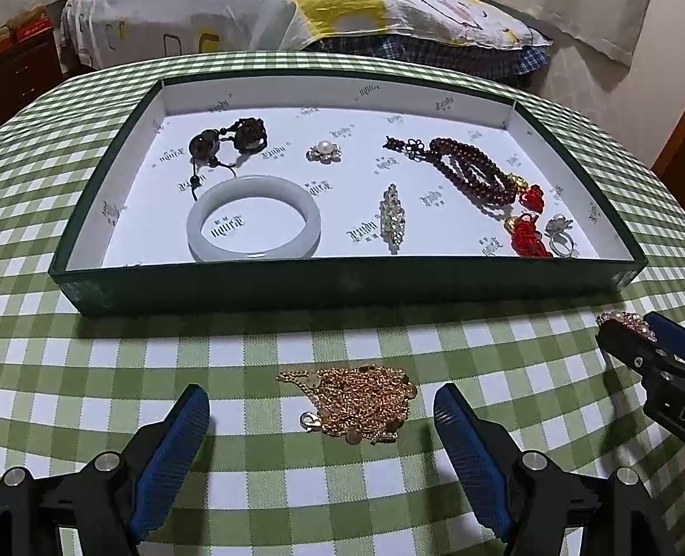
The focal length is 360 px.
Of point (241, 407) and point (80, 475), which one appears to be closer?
point (80, 475)

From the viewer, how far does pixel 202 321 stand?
144 mm

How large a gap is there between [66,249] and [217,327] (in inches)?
3.11

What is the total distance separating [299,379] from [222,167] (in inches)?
5.80

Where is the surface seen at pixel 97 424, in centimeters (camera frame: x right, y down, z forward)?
(-9.7, 5.7, 10.8)

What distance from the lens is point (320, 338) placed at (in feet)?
0.48

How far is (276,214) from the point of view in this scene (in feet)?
0.62

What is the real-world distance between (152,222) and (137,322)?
0.06 metres

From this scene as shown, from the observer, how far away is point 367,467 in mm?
117

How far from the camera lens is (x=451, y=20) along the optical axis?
71.5 cm

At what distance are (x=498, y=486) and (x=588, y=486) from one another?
2.8 centimetres

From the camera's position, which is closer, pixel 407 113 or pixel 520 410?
pixel 520 410

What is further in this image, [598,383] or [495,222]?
[495,222]

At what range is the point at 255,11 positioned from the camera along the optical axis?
44.8cm

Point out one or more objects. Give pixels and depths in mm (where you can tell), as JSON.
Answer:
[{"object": "pale grey-white bangle", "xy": [253, 221]}, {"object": "tray", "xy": [356, 286], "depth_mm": 144}, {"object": "tablecloth", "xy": [34, 364], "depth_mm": 115}, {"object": "gold chain", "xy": [356, 401]}]

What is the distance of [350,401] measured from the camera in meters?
0.13

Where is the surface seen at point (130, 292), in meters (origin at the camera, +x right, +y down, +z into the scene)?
(-0.086, 0.005, 0.126)

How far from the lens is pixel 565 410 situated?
0.14 meters
